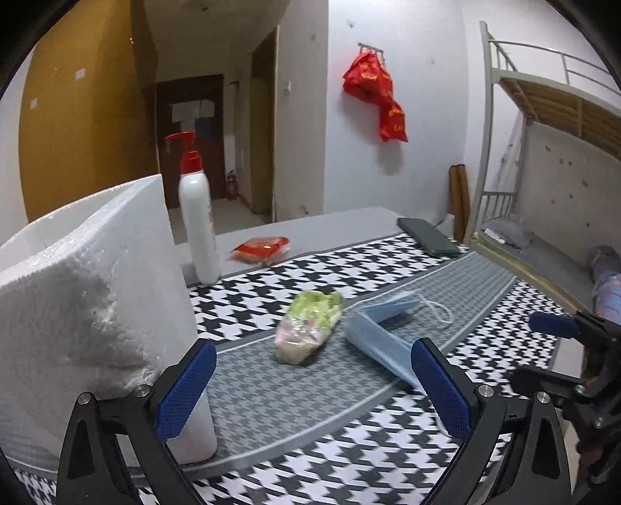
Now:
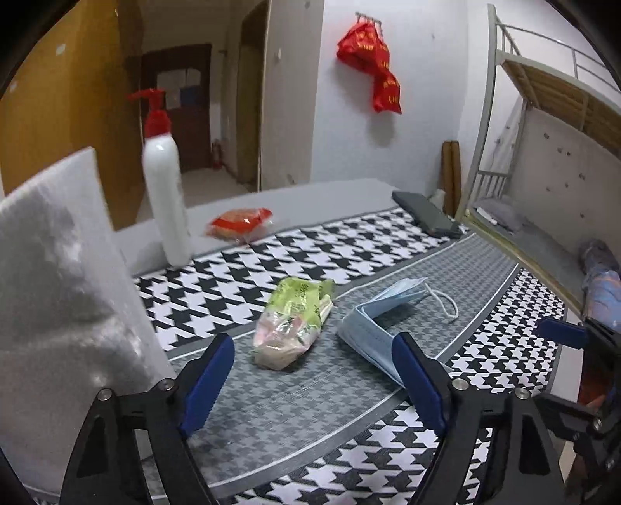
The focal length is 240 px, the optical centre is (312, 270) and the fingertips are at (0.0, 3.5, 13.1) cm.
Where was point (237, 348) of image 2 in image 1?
[260, 348]
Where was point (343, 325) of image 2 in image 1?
[348, 327]
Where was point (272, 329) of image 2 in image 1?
[290, 329]
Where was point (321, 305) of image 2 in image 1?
[330, 312]
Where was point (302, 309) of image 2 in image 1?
[315, 315]
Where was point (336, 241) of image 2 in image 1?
[345, 263]
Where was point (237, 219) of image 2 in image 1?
[259, 245]
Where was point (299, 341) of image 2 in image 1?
[312, 338]
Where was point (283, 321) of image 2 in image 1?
[299, 323]
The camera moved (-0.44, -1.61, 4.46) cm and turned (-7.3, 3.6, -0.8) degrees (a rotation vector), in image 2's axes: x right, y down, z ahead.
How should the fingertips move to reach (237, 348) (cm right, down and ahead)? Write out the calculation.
Same point in image 1: (260, 348)
Lens distortion: small
With the camera's turn undone = (260, 348) rotated by (7.3, -3.6, 0.8) degrees = (245, 315)
Parallax in y = 315 - 348 = -33 px
Pixels from centre = 315 - 270 = 45 px
Depth = (focal length * move down - pixels from centre * move ahead) / parallax = (240 * (-1.61) - 45 * 4.46) / (-33) = (-386.4 - 200.7) / (-33) = -587.1 / (-33) = 17.8 cm
Right of the camera ≈ -6.0 cm
Down from the camera ≈ 6.2 cm
Offset = (right, down, depth) - fingertips = (-6.0, 6.2, 17.8) - (0.0, 3.5, 13.1) = (-6.0, 2.7, 4.7) cm
Would the fingertips close on that exact spot? no
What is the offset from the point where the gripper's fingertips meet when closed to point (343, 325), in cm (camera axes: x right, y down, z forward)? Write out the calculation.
Same point in image 1: (348, 327)
Lens distortion: small
With the camera's turn undone = (348, 327) rotated by (7.3, -3.6, 0.8) degrees = (332, 296)
Parallax in y = 296 - 325 = -29 px
Pixels from centre = 296 - 270 = 26 px
Depth = (focal length * move down - pixels from centre * move ahead) / parallax = (240 * (-1.61) - 26 * 4.46) / (-29) = (-386.4 - 115.96) / (-29) = -502.36 / (-29) = 17.3 cm
Right of the camera ≈ 2.3 cm
Down from the camera ≈ 4.1 cm
Offset = (right, down, depth) - fingertips = (2.3, 4.1, 17.3) - (0.0, 3.5, 13.1) = (2.3, 0.6, 4.2) cm
Would the fingertips close on that exact spot? no
